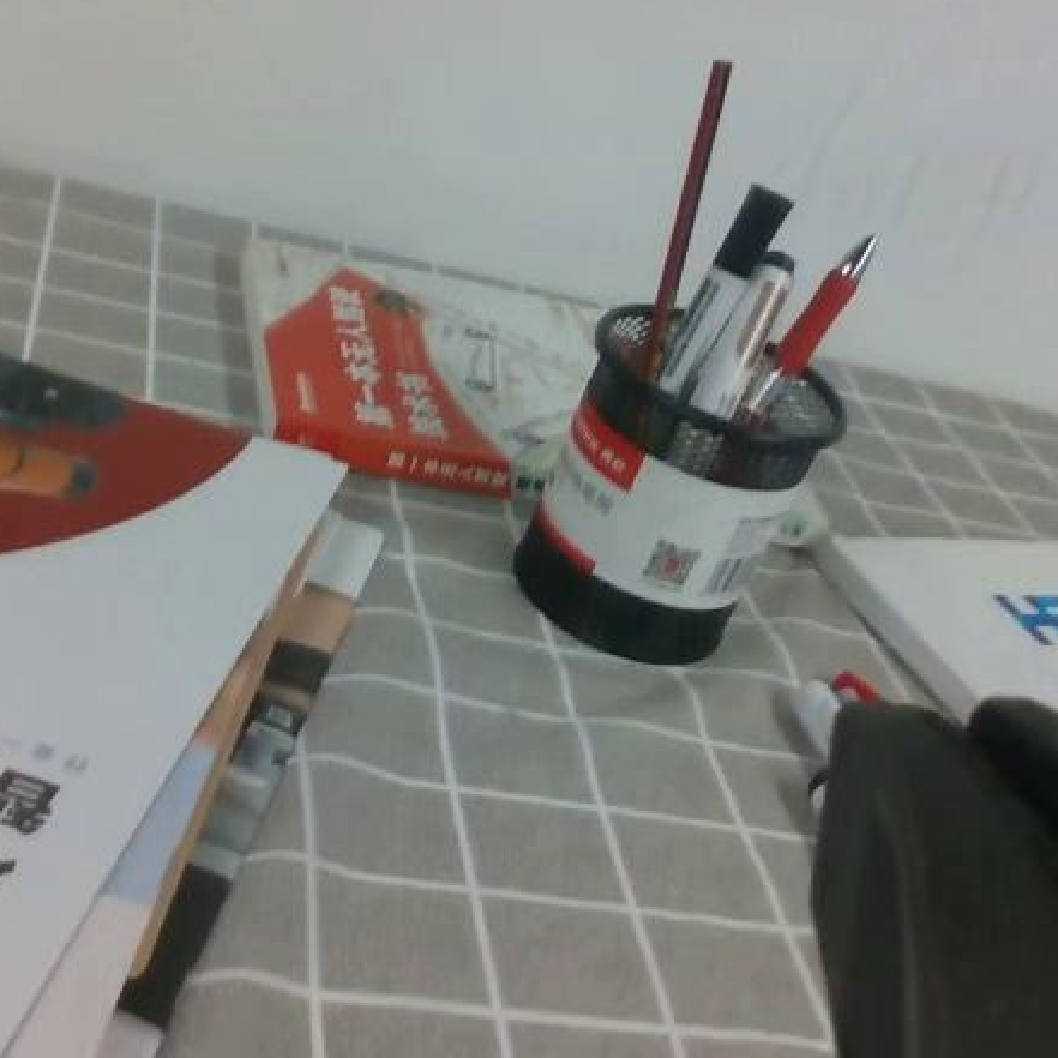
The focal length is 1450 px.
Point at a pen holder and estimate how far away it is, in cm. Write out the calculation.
Position in the image: (663, 500)
Edge pixels: (559, 453), (771, 535)
Apparent size = √((771 − 559)² + (535 − 453)²) = 227 px
True size ≈ 7.7 cm
Depth = focal length × true size / apparent size = 1450 × 7.7 / 227 = 49.2 cm
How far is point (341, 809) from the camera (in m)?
0.41
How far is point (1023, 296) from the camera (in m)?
0.81
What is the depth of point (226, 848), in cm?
38.0
